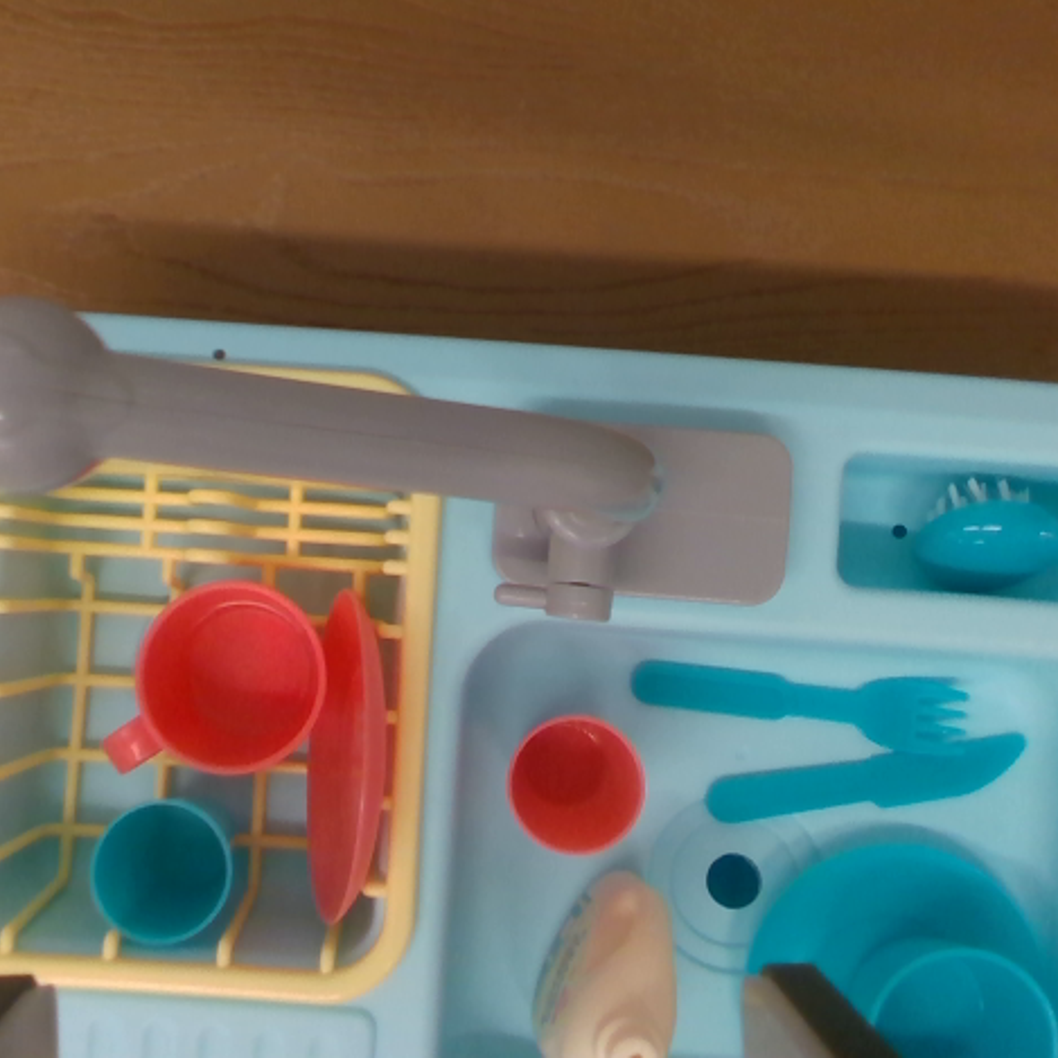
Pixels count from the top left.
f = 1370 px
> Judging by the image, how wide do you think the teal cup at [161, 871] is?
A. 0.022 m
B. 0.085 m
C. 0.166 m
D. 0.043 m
D.
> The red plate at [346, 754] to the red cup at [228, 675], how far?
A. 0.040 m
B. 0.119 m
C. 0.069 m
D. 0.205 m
C.
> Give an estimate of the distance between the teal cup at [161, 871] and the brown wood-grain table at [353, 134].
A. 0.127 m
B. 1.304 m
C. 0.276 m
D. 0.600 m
C.
